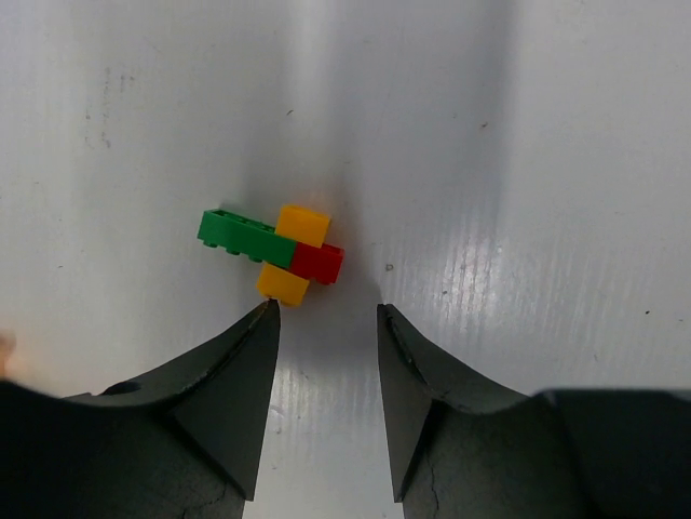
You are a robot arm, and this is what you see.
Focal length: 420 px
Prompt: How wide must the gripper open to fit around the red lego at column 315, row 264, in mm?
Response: 16

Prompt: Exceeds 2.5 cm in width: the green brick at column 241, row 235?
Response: No

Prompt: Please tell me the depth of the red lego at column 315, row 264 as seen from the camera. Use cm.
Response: 13.9

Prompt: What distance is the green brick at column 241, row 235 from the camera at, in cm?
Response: 13.9

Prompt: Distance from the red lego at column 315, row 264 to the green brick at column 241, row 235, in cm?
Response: 2.6

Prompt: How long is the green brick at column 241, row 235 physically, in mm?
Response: 32

